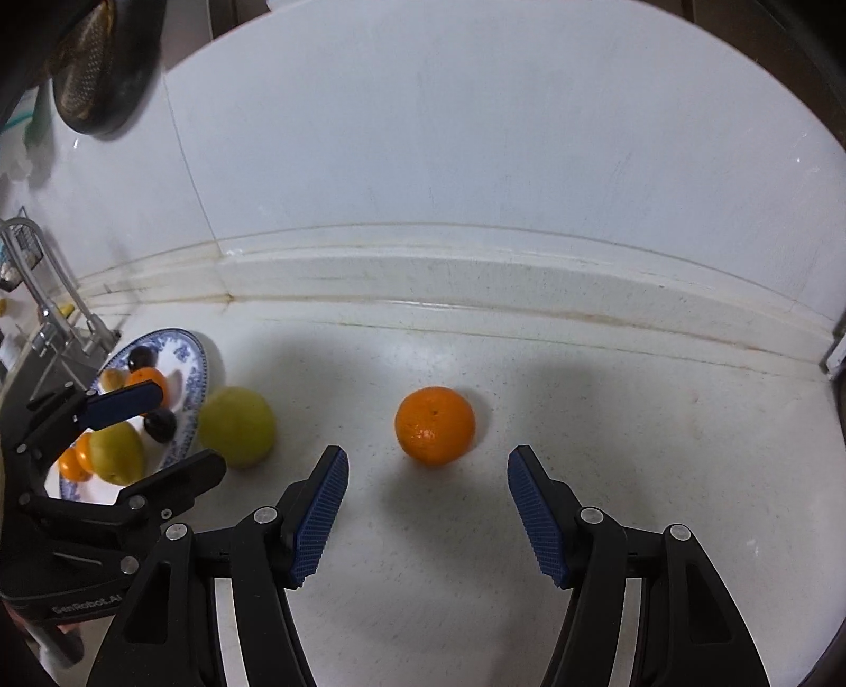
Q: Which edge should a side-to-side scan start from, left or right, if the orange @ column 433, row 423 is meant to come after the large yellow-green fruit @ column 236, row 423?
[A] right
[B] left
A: B
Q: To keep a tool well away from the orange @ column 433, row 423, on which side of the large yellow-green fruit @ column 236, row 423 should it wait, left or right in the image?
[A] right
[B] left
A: B
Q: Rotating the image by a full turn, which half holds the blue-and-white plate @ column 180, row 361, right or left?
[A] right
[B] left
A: B
